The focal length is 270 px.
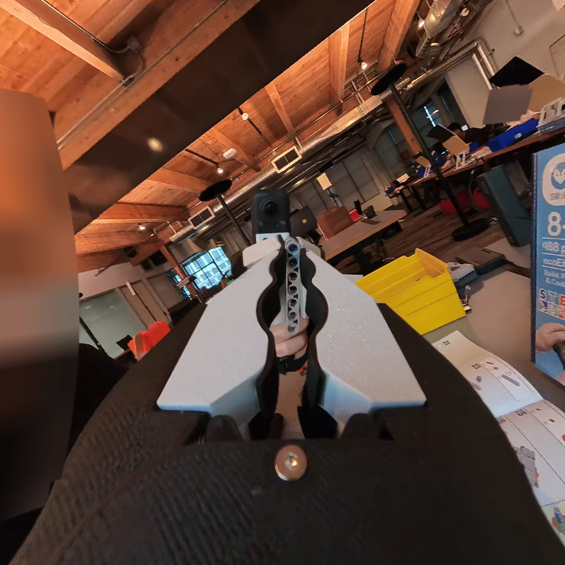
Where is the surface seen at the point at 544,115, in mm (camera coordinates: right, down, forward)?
(1939, -1234, 1858)

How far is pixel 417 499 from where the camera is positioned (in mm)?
46

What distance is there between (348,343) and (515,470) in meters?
0.042

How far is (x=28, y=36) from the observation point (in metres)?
2.224

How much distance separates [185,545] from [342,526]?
0.95 inches

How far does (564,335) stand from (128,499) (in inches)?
13.65

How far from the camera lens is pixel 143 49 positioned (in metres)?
2.664

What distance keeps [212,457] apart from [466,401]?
0.057 metres

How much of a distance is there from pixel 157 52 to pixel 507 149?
3.313m

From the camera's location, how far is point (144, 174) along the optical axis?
3.171 metres

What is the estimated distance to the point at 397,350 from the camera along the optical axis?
0.076m

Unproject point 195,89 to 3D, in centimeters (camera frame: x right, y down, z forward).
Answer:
(-86.5, -195.2, 271.8)

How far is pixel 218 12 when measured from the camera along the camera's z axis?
8.079 ft

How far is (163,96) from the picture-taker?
2.784 metres

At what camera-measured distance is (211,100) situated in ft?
8.964

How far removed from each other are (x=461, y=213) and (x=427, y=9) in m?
4.389

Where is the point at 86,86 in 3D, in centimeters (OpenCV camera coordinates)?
(-199.6, -202.9, 284.1)

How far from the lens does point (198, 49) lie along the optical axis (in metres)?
2.581
